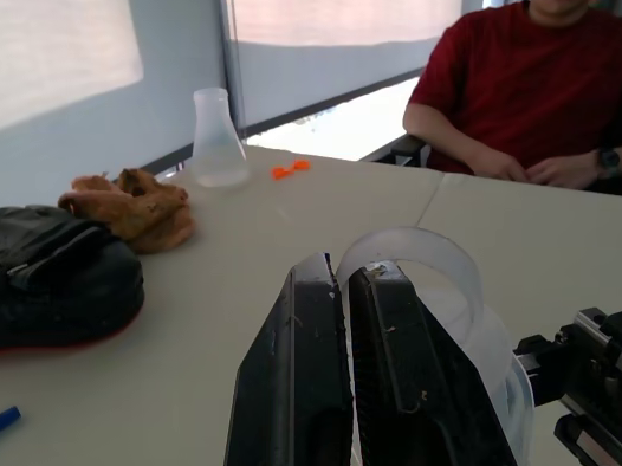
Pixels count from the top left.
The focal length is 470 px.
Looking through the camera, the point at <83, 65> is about 0.770 m away.
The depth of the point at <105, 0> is 0.777 m.
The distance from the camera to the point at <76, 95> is 0.772 m.
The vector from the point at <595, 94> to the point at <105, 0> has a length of 1.007 m.
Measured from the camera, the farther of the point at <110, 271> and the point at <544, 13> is the point at <544, 13>.
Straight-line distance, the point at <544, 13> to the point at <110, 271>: 1.073 m.
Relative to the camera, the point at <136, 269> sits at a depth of 0.436 m.
